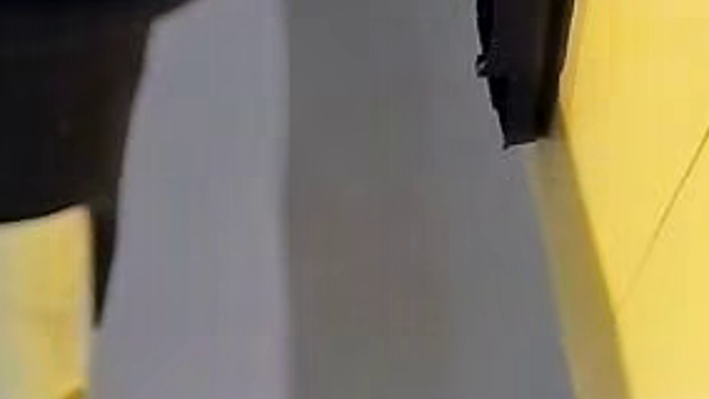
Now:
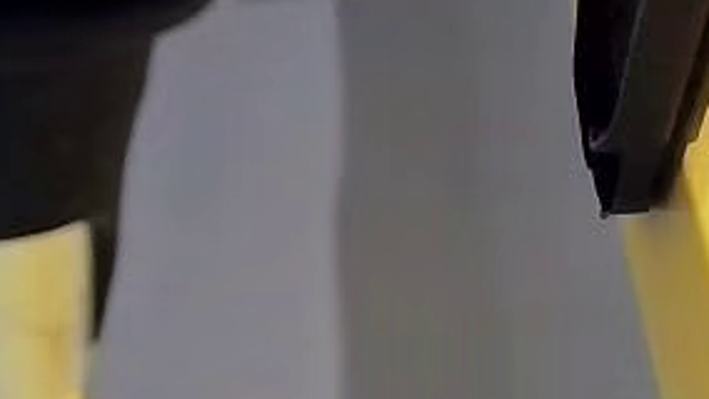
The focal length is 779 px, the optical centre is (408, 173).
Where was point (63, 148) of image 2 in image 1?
on the gripper
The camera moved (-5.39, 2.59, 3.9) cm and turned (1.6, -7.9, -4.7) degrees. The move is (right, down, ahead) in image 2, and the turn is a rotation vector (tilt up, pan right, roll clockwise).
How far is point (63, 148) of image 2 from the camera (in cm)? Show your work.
In image 1: it moves with the camera, so can't triangulate
Estimated depth ≈ 7.7 cm
